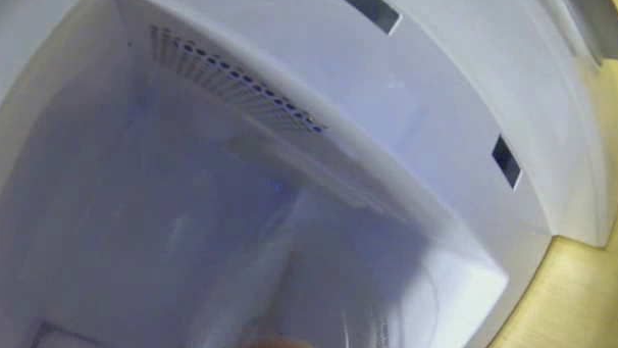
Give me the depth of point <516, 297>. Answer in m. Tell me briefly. Roughly 0.138 meters.
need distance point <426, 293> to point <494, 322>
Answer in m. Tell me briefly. Around 0.042 meters.
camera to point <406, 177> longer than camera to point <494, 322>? no
